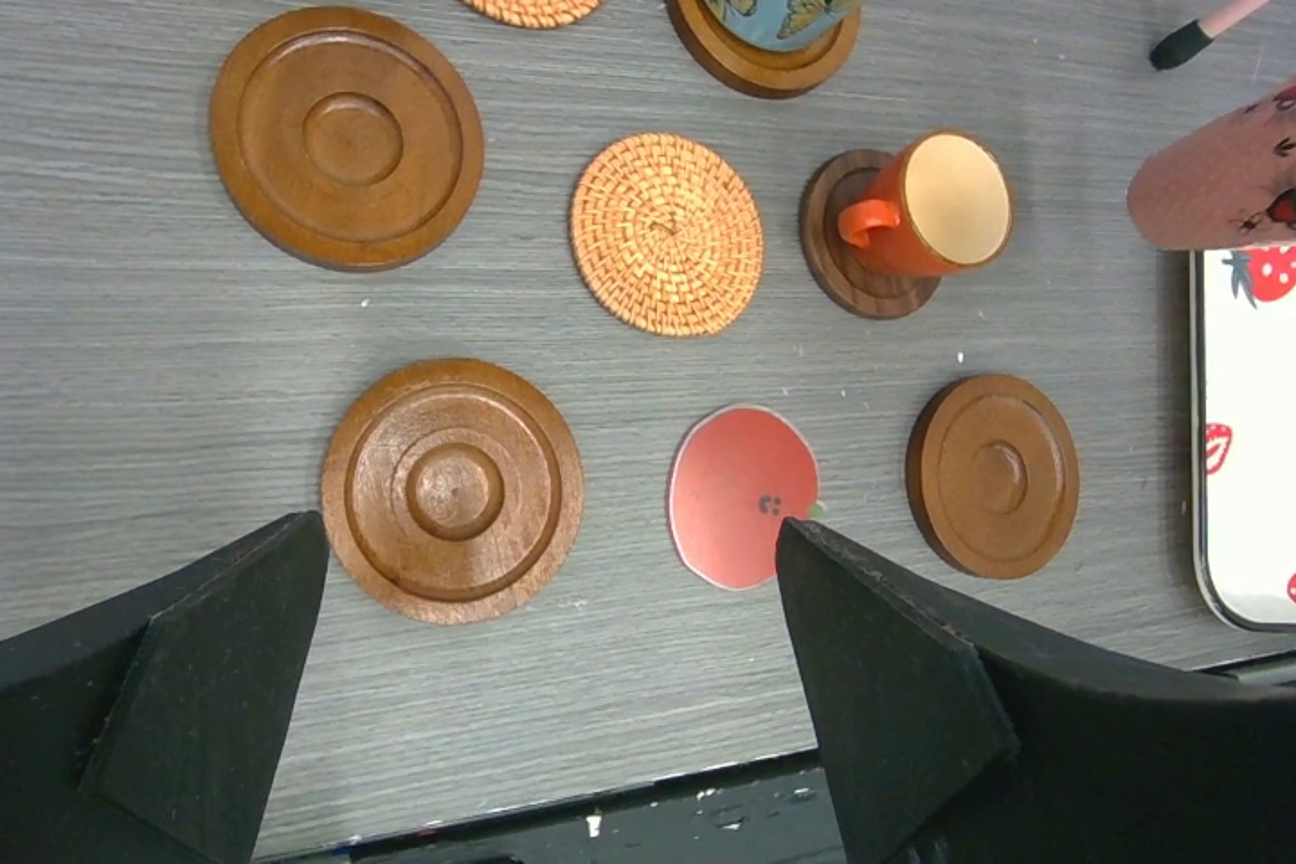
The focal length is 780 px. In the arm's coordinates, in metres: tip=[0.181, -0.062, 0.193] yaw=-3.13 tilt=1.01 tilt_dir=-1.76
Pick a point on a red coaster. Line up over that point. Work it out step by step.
Red coaster: at (746, 467)
Where the gripper would land: (421, 520)
Error right in the picture ≈ 0.155 m
Error up in the picture ≈ 0.025 m
Picture right, in the arm's axes = (cos(yaw), sin(yaw)) = (cos(-3.13), sin(-3.13)) = (-1.000, -0.012)
Picture up, in the arm's axes = (-sin(yaw), cos(yaw)) = (0.012, -1.000)
Move = error right × picture right + error up × picture up = 0.155 × (-1.000, -0.012) + 0.025 × (0.012, -1.000) = (-0.155, -0.027) m
Goal = tip + move = (0.181, -0.062) + (-0.155, -0.027) = (0.026, -0.089) m
Distance to move = √((-0.155)² + (-0.027)²) = 0.157 m
Lined up before moving (within 0.02 m)? 0.157 ≥ 0.02, so no
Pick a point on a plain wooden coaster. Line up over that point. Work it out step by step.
Plain wooden coaster: at (879, 296)
Where the gripper would land: (421, 520)
Error right in the picture ≈ 0.230 m
Error up in the picture ≈ 0.114 m
Picture right, in the arm's axes = (cos(yaw), sin(yaw)) = (cos(-3.13), sin(-3.13)) = (-1.000, -0.012)
Picture up, in the arm's axes = (-sin(yaw), cos(yaw)) = (0.012, -1.000)
Move = error right × picture right + error up × picture up = 0.230 × (-1.000, -0.012) + 0.114 × (0.012, -1.000) = (-0.229, -0.117) m
Goal = tip + move = (0.181, -0.062) + (-0.229, -0.117) = (-0.048, -0.179) m
Distance to move = √((-0.229)² + (-0.117)²) = 0.257 m
Lined up before moving (within 0.02 m)? 0.257 ≥ 0.02, so no
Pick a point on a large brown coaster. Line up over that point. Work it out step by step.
Large brown coaster: at (990, 449)
Where the gripper would land: (421, 520)
Error right in the picture ≈ 0.300 m
Error up in the picture ≈ 0.038 m
Picture right, in the arm's axes = (cos(yaw), sin(yaw)) = (cos(-3.13), sin(-3.13)) = (-1.000, -0.012)
Picture up, in the arm's axes = (-sin(yaw), cos(yaw)) = (0.012, -1.000)
Move = error right × picture right + error up × picture up = 0.300 × (-1.000, -0.012) + 0.038 × (0.012, -1.000) = (-0.300, -0.042) m
Goal = tip + move = (0.181, -0.062) + (-0.300, -0.042) = (-0.119, -0.104) m
Distance to move = √((-0.300)² + (-0.042)²) = 0.303 m
Lined up before moving (within 0.02 m)? 0.303 ≥ 0.02, so no
